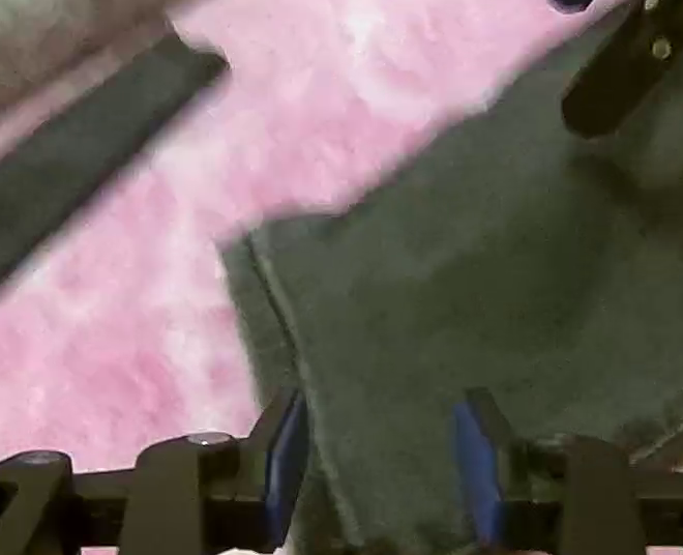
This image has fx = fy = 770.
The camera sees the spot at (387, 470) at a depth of 18.2 cm.
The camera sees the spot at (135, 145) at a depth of 37.7 cm.
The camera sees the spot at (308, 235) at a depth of 25.6 cm.
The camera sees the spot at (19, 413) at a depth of 26.9 cm.
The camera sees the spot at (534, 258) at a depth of 20.9 cm.
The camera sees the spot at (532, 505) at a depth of 9.7 cm.
